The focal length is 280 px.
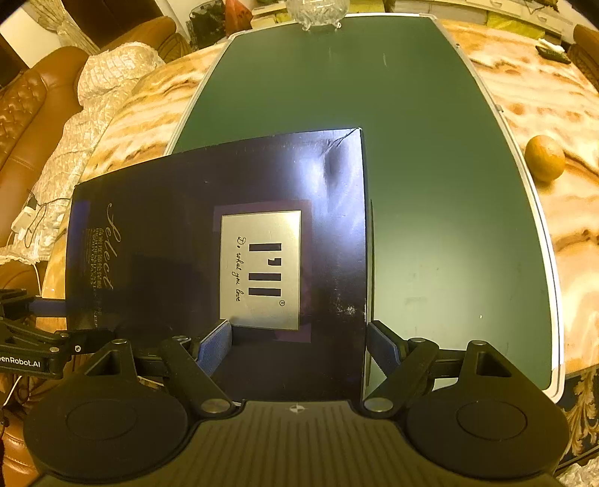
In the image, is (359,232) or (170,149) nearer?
(359,232)

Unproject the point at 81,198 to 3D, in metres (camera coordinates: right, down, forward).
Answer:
(-0.185, -0.051, 0.184)

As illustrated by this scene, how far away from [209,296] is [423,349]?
0.361 feet

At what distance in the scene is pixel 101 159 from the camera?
0.539 m

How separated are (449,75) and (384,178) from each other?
0.280m

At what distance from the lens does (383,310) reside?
26.0 cm

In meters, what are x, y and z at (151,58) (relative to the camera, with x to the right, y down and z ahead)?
(-0.719, -0.979, 0.975)

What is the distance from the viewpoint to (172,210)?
0.157 meters

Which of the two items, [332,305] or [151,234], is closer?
[332,305]

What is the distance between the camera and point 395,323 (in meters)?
0.253

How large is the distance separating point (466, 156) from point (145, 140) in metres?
0.594

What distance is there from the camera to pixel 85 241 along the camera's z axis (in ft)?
0.583

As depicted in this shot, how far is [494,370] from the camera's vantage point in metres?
0.066

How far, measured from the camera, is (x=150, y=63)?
978 millimetres

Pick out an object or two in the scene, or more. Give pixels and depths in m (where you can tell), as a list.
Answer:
- green mat (431, 187): 0.294 m
- marble bench (524, 90)

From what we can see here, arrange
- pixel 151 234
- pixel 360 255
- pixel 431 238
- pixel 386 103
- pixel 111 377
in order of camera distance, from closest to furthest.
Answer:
pixel 111 377 < pixel 360 255 < pixel 151 234 < pixel 431 238 < pixel 386 103

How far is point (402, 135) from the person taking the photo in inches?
12.97

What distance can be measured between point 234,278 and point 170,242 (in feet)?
0.162
